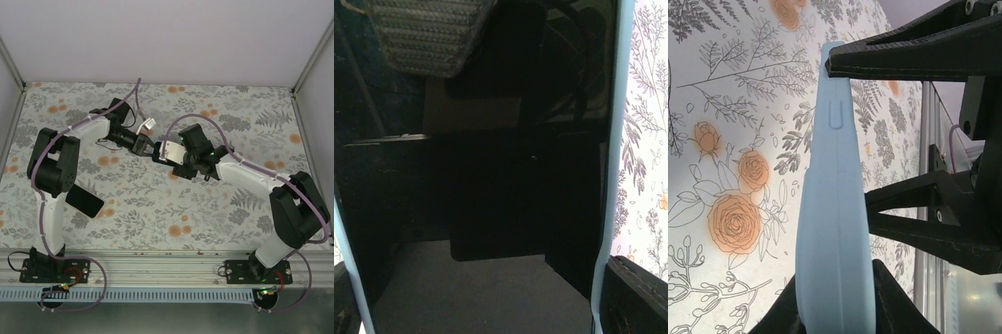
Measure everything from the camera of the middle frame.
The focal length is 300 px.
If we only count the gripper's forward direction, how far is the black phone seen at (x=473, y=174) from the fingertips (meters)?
0.01 meters
